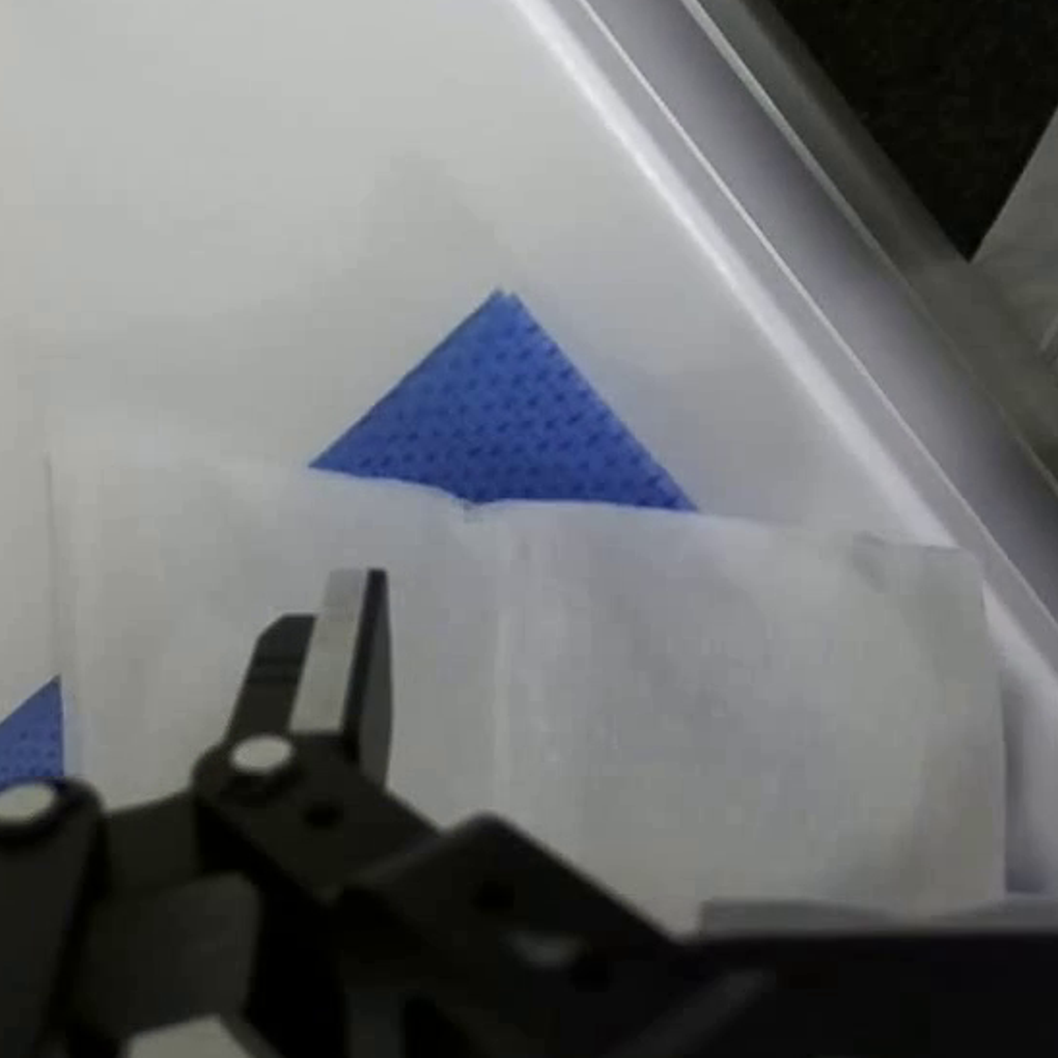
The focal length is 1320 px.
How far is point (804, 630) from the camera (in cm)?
18.7
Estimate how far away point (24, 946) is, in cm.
9.3
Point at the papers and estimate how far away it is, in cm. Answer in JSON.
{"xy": [692, 684], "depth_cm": 19.2}
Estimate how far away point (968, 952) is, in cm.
8.4
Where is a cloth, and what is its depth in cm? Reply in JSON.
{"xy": [501, 414], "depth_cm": 19.3}
